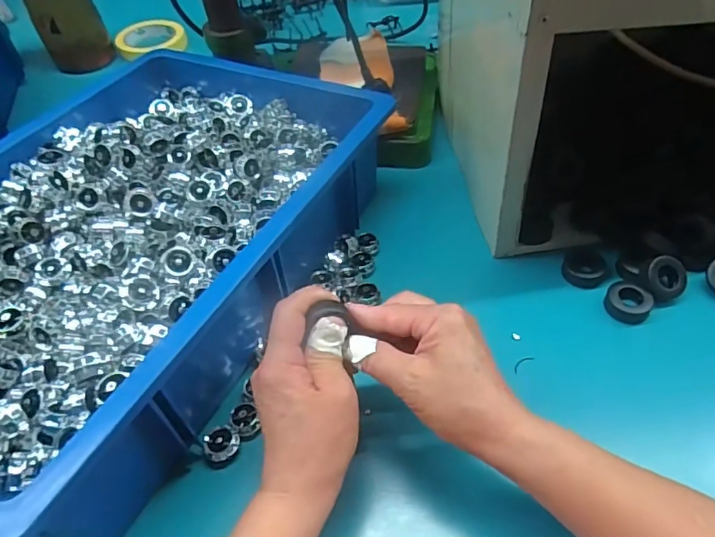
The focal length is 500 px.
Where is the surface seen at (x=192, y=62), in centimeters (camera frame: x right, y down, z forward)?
(-19.3, -24.2, 60.4)

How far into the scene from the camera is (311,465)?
28.5 centimetres

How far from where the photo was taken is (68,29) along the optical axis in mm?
812

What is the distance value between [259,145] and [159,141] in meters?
0.092

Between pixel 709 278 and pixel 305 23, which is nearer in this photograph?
pixel 709 278

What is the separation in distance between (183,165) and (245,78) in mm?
150

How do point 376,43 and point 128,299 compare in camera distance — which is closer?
point 128,299

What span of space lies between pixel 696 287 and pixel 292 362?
0.366m

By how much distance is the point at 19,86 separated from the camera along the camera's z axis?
785 mm

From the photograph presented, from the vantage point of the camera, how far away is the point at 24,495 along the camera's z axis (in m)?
0.259

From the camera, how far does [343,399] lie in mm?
298

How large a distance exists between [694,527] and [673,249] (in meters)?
0.273

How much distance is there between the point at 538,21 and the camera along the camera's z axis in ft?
1.072

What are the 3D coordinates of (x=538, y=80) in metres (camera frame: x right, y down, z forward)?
(0.133, -0.138, 0.362)

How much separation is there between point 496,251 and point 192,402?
0.992ft

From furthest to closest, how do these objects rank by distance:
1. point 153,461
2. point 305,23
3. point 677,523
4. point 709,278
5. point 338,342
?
point 305,23
point 709,278
point 153,461
point 338,342
point 677,523

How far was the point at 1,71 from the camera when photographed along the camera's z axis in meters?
0.739

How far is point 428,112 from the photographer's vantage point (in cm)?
62.3

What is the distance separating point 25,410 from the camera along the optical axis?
0.326 meters

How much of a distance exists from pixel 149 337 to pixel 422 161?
0.387 meters

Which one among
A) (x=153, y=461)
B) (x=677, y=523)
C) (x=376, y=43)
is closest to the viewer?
(x=677, y=523)

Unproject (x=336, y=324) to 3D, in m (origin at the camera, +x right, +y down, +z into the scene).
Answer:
(-0.013, 0.035, 0.321)

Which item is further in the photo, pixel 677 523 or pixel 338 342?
pixel 338 342
